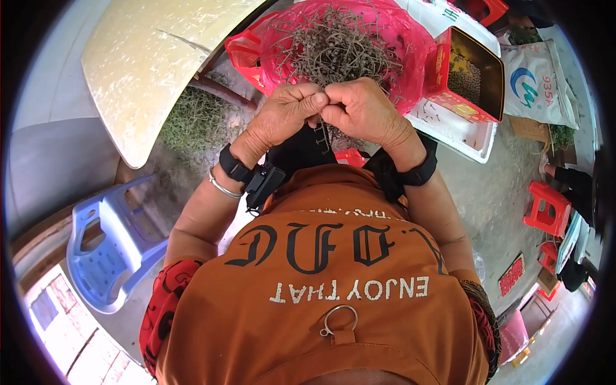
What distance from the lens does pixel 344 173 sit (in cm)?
35.1

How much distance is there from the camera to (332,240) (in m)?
0.191

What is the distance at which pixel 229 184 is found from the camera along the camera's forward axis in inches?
10.26

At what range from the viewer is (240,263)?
0.167m

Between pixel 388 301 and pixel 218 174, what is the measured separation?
254 millimetres

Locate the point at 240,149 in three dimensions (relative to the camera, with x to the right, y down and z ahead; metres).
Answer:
(-0.087, -0.061, 0.245)

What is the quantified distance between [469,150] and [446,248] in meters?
0.315

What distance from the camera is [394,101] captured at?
335 millimetres

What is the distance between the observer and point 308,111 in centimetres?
22.9

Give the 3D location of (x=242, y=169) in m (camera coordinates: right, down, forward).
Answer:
(-0.088, -0.036, 0.256)

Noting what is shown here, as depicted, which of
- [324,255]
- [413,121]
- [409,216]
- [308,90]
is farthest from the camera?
[413,121]

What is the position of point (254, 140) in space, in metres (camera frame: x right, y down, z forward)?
(-0.068, -0.071, 0.243)

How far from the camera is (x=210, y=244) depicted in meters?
0.261

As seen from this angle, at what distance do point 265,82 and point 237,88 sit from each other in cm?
60.5

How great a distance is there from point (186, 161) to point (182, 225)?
932mm

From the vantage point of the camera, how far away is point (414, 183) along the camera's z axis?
233 mm

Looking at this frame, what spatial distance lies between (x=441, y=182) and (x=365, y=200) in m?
0.114

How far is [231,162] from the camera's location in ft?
0.822

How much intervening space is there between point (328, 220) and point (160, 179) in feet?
4.196

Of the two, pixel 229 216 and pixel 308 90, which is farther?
pixel 229 216

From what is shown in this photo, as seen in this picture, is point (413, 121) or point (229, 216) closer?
point (229, 216)

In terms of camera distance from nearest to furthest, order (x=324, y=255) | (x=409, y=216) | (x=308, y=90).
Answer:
(x=324, y=255) < (x=308, y=90) < (x=409, y=216)
